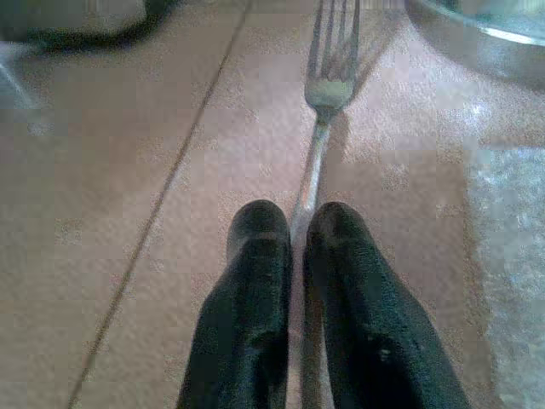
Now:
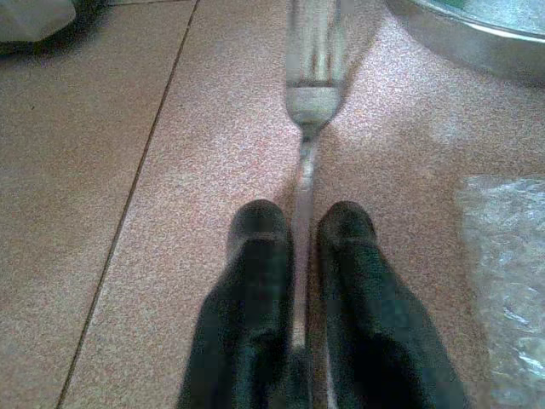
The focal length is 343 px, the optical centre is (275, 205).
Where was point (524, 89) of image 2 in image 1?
[529, 92]
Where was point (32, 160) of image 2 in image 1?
[97, 124]
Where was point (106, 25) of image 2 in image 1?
[168, 27]
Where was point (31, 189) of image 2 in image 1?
[93, 145]
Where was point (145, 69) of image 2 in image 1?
[197, 61]
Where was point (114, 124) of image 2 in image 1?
[167, 101]
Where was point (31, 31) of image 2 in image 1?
[109, 26]
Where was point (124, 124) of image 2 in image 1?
[176, 102]
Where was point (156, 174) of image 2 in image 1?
[198, 139]
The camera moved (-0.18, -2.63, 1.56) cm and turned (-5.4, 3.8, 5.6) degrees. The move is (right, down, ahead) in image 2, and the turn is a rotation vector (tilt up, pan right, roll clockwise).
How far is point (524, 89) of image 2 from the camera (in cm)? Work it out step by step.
Match in image 1: (529, 92)
Lens distortion: small
Corrected for the turn = (529, 92) rotated by (5.4, -3.8, -5.6) degrees = (491, 38)
Disparity in y = 38 - 89 = -51 px
Pixels from centre = 38 - 205 = -167 px
Depth = (focal length * move down - pixels from centre * move ahead) / disparity = (343 * (-2.63) - (-167) * 1.56) / (-51) = (-902.09 - (-260.52)) / (-51) = -641.57 / (-51) = 12.6 cm
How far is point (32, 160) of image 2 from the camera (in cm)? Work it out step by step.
Match in image 1: (97, 124)
Lens distortion: small
Corrected for the turn = (97, 124) rotated by (5.4, -3.8, -5.6) degrees = (53, 105)
Disparity in y = 105 - 160 = -55 px
Pixels from centre = 105 - 205 = -100 px
Depth = (focal length * move down - pixels from centre * move ahead) / disparity = (343 * (-2.63) - (-100) * 1.56) / (-55) = (-902.09 - (-156)) / (-55) = -746.09 / (-55) = 13.6 cm
